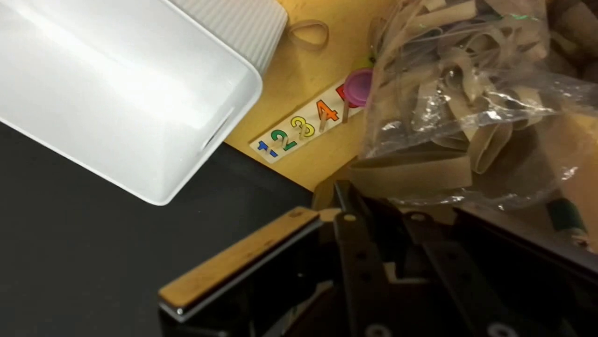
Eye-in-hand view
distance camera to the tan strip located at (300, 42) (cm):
44
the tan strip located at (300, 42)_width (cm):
5
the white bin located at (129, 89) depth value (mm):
532
